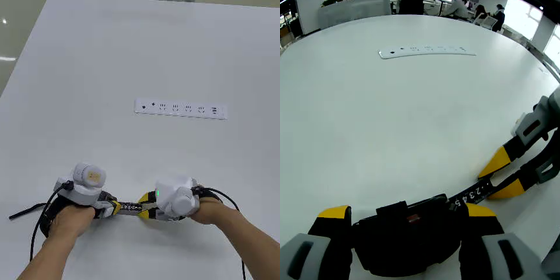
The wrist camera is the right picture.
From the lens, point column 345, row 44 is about 29.5 cm away.
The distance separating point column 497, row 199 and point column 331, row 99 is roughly 29.2 cm.
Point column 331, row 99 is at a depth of 18.6 cm.
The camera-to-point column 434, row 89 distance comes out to 22.2 cm.
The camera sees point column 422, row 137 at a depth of 17.5 cm.
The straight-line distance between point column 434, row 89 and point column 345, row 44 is 33.3 cm.
